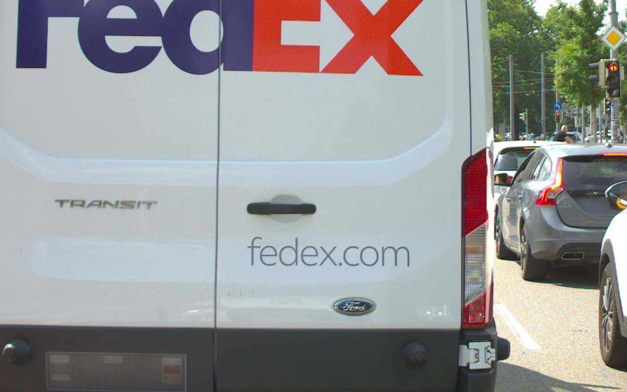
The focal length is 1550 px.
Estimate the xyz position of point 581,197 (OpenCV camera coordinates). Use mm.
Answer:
(2721, 10, 15665)

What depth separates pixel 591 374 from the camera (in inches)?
398

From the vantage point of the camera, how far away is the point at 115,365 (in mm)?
5372

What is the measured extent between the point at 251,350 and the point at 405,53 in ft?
3.73

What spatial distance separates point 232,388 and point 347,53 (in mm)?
1199

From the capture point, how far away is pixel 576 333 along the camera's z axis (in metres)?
12.2

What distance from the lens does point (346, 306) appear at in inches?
208

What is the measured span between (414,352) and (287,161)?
782 mm

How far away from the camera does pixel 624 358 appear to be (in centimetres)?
1007

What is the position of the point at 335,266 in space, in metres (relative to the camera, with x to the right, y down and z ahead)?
(0.08, 0.24, 5.32)

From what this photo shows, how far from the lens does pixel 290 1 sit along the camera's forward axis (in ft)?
17.5

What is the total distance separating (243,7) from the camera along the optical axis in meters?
5.32

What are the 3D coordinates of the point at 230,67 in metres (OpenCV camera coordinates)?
(-0.28, -0.44, 5.32)

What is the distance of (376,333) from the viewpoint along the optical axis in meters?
5.27

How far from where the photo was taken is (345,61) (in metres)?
5.34

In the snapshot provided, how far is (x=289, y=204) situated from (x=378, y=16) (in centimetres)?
72

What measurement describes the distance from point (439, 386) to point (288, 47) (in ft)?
4.13

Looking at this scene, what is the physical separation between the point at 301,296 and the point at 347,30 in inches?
36.3
